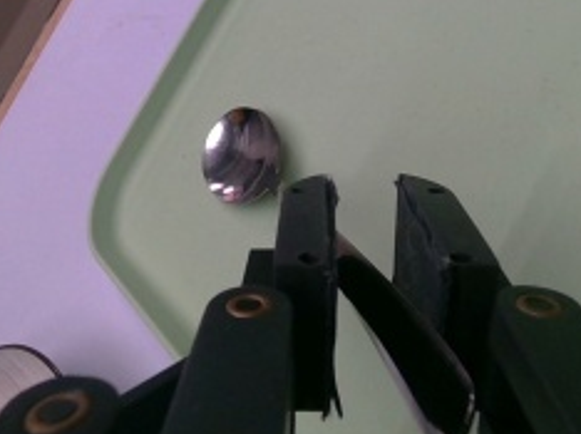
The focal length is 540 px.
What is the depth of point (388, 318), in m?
0.09
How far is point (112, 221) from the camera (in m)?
0.25
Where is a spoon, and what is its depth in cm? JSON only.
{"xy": [244, 145], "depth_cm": 20.0}
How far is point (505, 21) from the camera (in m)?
0.16
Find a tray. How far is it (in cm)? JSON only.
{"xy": [549, 50], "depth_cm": 14.8}
